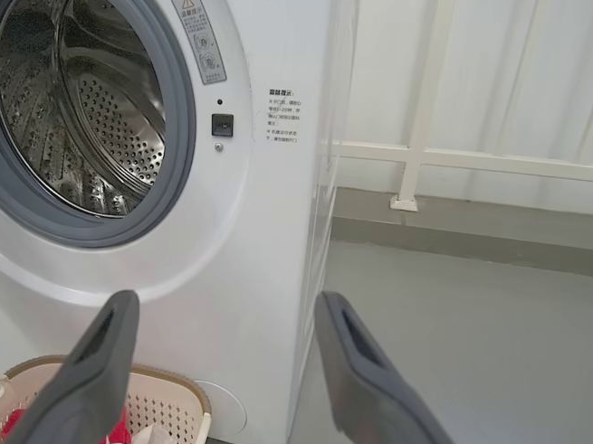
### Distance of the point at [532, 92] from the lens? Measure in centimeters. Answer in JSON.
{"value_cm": 133}

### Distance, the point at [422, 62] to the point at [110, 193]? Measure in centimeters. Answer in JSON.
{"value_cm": 93}

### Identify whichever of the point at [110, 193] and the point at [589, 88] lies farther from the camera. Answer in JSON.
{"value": "point at [589, 88]"}

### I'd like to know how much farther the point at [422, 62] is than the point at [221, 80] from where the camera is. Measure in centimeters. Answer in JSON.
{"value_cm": 90}

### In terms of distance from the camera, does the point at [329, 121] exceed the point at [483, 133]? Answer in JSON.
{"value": false}

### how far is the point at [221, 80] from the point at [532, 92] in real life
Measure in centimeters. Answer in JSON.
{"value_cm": 114}

